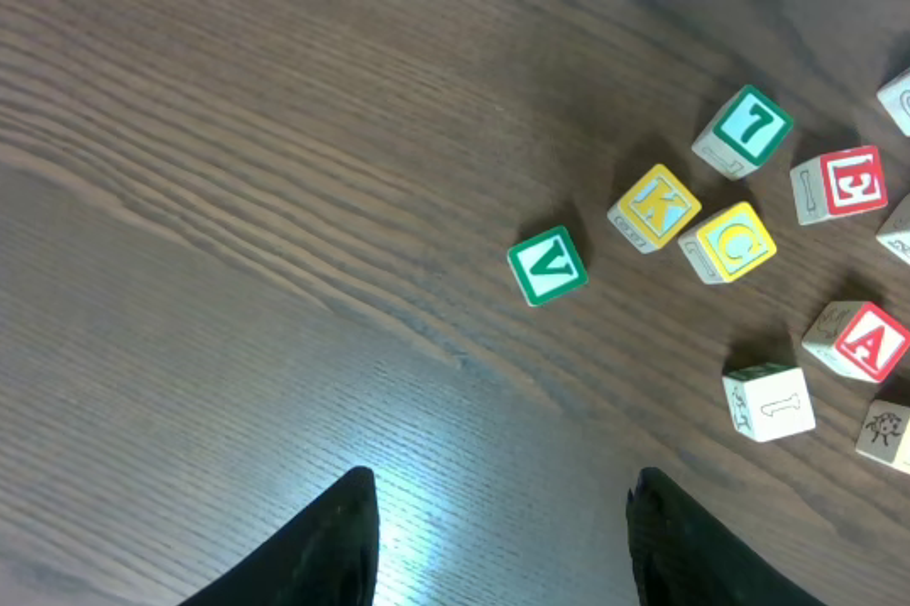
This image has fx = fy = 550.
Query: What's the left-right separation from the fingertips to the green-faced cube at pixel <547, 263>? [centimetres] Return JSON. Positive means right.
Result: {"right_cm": 2.3}
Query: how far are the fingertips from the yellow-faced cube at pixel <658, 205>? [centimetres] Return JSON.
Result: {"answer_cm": 20.0}
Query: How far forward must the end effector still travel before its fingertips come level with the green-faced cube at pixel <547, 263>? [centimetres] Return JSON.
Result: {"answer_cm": 17.3}
